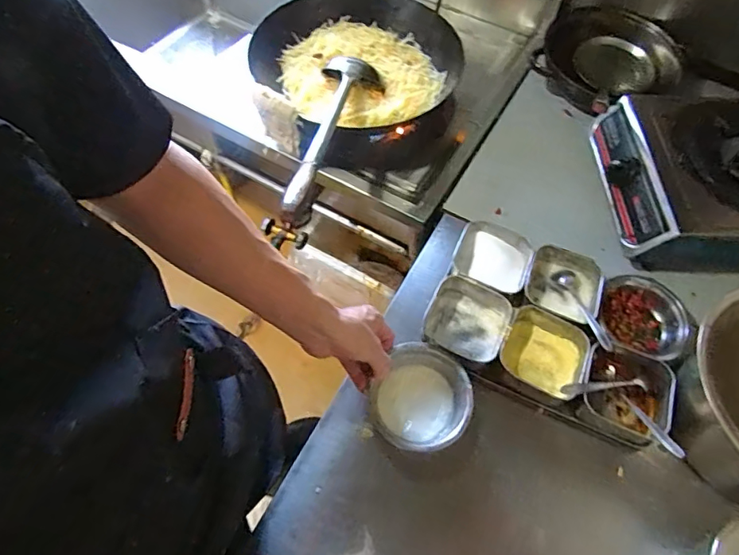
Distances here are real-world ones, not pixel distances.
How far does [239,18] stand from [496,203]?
1.203 meters

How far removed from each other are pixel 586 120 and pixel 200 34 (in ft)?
4.451

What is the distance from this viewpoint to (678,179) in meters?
0.845

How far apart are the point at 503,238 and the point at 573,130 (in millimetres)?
306

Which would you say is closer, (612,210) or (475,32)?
(612,210)

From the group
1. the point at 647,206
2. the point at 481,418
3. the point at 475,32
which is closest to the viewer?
the point at 481,418

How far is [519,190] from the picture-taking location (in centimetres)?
88.2

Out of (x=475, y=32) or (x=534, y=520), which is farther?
(x=475, y=32)

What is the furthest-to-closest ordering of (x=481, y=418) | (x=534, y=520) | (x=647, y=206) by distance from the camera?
(x=647, y=206)
(x=481, y=418)
(x=534, y=520)

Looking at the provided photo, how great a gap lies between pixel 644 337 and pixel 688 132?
39.5cm

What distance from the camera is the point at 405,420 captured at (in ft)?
2.127

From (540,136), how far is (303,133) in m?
0.457

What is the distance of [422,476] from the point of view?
25.71 inches

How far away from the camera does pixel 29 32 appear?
0.461 meters

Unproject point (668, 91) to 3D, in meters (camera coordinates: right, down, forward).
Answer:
(0.697, -0.429, 1.076)

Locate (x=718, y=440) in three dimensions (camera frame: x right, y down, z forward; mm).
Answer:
(428, 198, 611)

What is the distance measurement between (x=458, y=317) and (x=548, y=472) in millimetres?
226

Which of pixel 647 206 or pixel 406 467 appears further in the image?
pixel 647 206

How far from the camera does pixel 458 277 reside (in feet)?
2.347

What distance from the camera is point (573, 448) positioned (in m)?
0.661

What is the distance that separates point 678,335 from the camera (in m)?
0.666

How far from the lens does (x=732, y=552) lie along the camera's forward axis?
54.5 cm

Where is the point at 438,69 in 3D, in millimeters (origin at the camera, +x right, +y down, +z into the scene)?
(147, -437, 1000)
